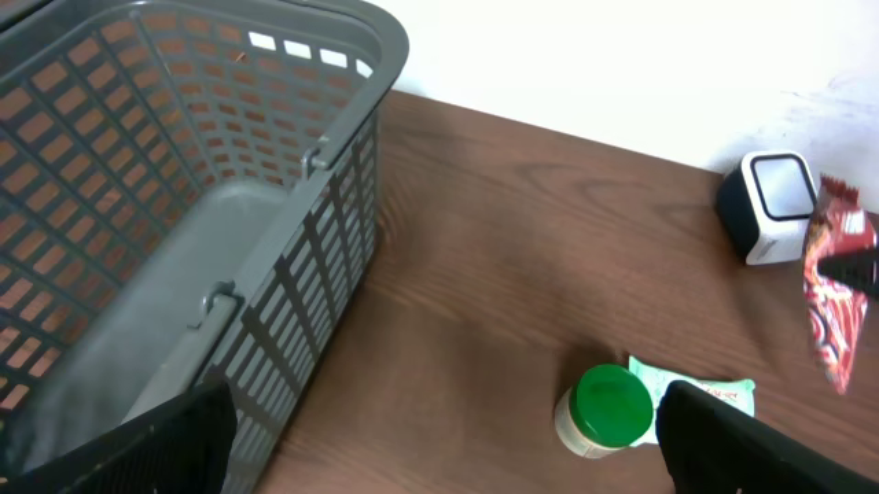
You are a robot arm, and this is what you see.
### from the fingertips to the green-lidded jar, what's the x, y, z offset in metres? axes are x right, y down, z forward.
[0.139, 0.102, 0.282]

### What are the components, in metres, of the vector that starts at the fingertips and ends at the packet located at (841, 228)? Use camera axes x right, y down, z forward.
[0.300, -0.048, 0.237]

